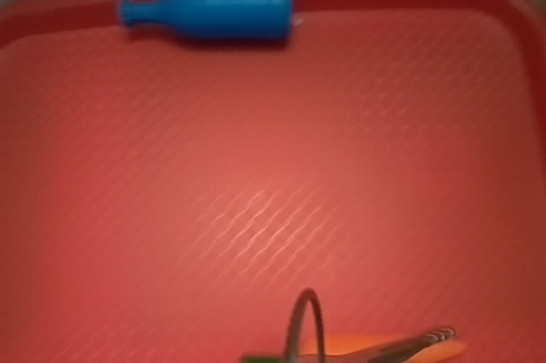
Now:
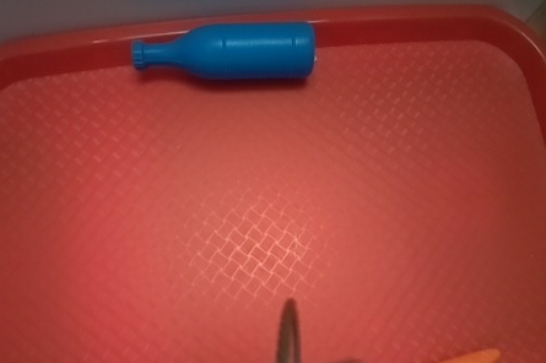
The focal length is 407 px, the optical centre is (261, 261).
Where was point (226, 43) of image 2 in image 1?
[206, 2]
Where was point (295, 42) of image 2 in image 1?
[272, 1]
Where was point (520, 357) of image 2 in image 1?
[487, 332]
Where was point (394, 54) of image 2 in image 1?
[380, 20]
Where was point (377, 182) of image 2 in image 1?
[350, 144]
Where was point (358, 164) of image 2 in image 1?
[332, 126]
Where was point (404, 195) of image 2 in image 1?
[376, 159]
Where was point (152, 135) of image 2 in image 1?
[135, 89]
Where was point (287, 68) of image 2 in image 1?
[266, 27]
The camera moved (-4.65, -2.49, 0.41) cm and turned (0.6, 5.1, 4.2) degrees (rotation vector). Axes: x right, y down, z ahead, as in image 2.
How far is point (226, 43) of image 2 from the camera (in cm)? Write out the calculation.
In image 1: (206, 2)
Lens distortion: too large to triangulate
Depth ≈ 23.8 cm
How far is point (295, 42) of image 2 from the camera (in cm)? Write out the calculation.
In image 1: (272, 1)
Lens distortion: too large to triangulate
Depth ≈ 24.1 cm
